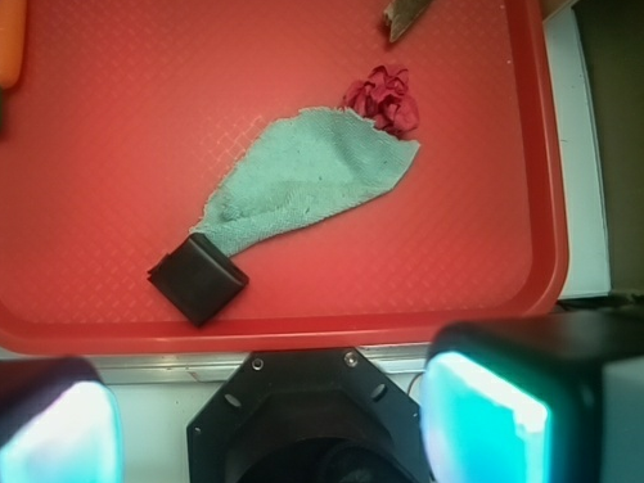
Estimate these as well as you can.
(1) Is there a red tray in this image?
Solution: yes
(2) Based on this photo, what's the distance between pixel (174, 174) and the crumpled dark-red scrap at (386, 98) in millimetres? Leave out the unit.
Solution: 150
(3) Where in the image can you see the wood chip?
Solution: (411, 1)
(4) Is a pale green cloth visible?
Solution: yes
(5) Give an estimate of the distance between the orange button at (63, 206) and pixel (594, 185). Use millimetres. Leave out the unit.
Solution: not in this picture
